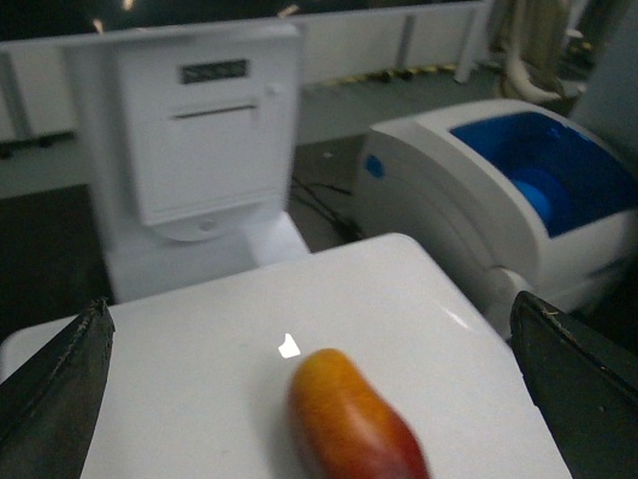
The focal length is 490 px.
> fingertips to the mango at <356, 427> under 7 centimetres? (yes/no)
no
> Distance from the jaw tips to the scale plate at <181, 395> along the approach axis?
Around 13.7 centimetres to go.
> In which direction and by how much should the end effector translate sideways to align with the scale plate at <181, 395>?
It comes to 6.2 centimetres left.
